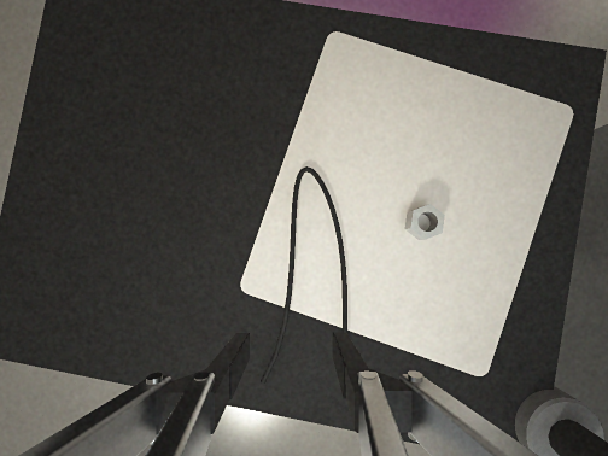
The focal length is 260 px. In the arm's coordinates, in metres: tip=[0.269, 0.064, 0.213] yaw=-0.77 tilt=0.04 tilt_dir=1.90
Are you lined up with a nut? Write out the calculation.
Nut: at (433, 222)
Spot straight below the gripper: (303, 283)
Offset right in the picture ≈ 0.165 m
Offset up in the picture ≈ 0.079 m
Picture right, in the arm's axes = (cos(yaw), sin(yaw)) = (cos(-0.77), sin(-0.77)) = (0.718, -0.696)
Picture up, in the arm's axes = (-sin(yaw), cos(yaw)) = (0.696, 0.718)
Move = offset right × picture right + offset up × picture up = 0.165 × (0.718, -0.696) + 0.079 × (0.696, 0.718) = (0.173, -0.058) m
Target = tip + move = (0.269, 0.064) + (0.173, -0.058) = (0.442, 0.006) m
Length of the move = √(0.173² + (-0.058)²) = 0.182 m
Lined up (within 0.02 m)? 0.182 ≥ 0.02, so no
